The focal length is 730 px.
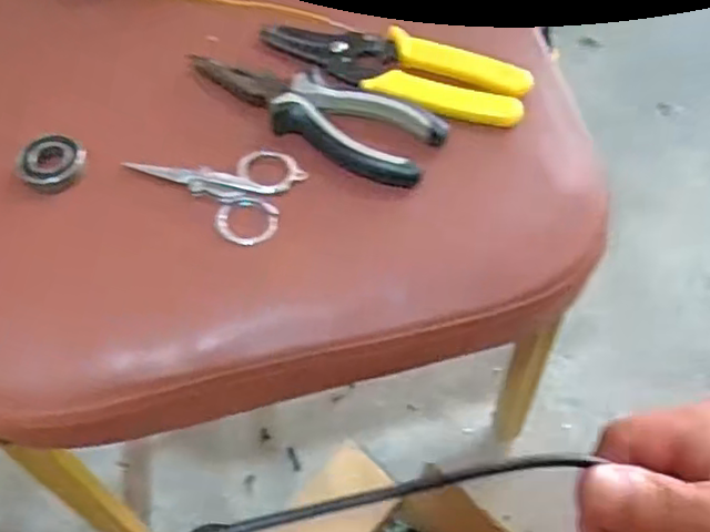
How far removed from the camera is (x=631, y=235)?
856mm

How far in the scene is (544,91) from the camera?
16.40 inches

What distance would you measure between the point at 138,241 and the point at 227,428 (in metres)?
0.432

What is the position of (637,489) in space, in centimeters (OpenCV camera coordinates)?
(10.2, 8.1, 26.3)

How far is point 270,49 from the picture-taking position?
43.6 centimetres

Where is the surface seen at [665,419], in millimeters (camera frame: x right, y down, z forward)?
(123, 61, 288)

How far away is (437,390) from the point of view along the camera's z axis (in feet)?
2.569

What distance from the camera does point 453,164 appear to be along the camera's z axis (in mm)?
394

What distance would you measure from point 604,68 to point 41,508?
88.8 cm

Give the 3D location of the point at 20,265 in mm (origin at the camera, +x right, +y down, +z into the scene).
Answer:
(-171, 0, 371)

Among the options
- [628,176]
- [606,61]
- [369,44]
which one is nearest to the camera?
[369,44]

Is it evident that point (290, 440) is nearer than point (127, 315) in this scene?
No

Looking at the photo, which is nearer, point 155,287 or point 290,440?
point 155,287

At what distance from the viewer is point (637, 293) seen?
84.6 centimetres

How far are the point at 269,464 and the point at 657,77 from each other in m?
0.715

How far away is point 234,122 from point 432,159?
11.4 cm

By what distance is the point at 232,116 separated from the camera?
0.412 meters

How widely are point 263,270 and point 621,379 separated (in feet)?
1.928

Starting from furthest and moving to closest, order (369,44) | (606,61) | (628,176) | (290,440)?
(606,61)
(628,176)
(290,440)
(369,44)

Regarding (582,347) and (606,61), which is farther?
(606,61)

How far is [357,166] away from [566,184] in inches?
4.46

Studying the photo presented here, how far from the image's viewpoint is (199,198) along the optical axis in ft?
1.268

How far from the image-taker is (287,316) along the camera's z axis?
36.8 cm
